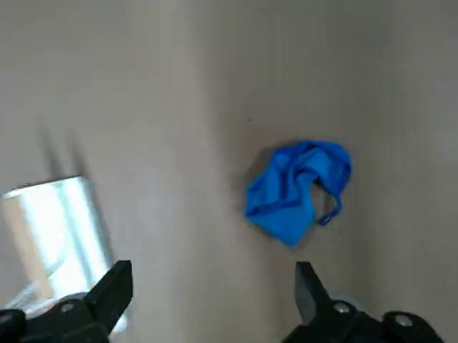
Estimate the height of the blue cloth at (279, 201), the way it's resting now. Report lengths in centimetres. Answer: 4.3 centimeters
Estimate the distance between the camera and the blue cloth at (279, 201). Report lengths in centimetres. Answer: 37.1 centimeters
